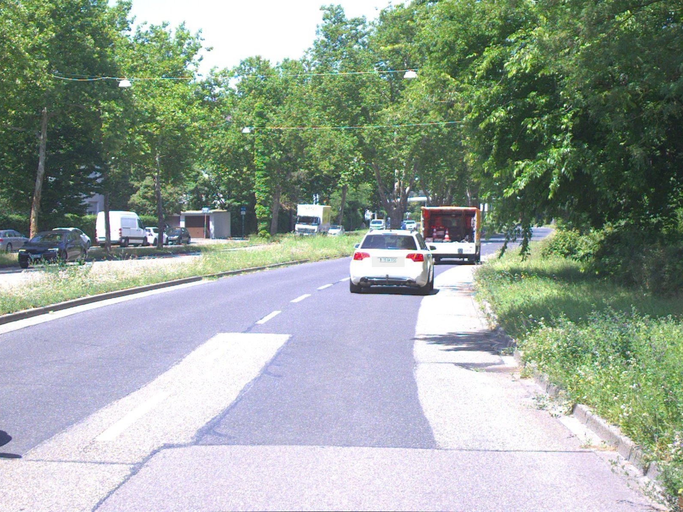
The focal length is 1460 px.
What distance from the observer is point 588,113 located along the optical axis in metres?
27.8

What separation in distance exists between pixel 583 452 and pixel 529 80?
21.4 meters

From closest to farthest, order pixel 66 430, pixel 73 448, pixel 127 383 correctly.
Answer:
pixel 73 448
pixel 66 430
pixel 127 383

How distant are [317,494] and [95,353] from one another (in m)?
8.36

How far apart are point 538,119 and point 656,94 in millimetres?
2440

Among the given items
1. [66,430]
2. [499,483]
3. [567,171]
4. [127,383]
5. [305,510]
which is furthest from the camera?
[567,171]

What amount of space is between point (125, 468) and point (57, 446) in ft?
2.88

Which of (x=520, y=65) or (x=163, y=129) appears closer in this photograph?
(x=520, y=65)

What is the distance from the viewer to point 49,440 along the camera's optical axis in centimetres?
973

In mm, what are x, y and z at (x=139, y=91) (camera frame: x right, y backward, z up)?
(-9573, -69171, 7714)

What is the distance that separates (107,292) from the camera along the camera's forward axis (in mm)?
26786

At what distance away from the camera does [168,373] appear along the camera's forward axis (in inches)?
554

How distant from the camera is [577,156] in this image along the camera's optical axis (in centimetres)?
2889

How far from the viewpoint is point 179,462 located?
8.84 metres

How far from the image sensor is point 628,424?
9812mm

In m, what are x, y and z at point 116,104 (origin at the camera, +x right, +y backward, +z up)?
(-10.12, -65.65, 6.77)

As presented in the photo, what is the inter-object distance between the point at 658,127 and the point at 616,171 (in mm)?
1168

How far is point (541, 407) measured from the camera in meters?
12.0

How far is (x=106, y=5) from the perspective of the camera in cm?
6610

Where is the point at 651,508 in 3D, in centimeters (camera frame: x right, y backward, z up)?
(160, -757, -130)

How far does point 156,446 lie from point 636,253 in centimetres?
2101

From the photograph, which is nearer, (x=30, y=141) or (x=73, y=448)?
(x=73, y=448)

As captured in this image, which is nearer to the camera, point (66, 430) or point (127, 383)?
point (66, 430)
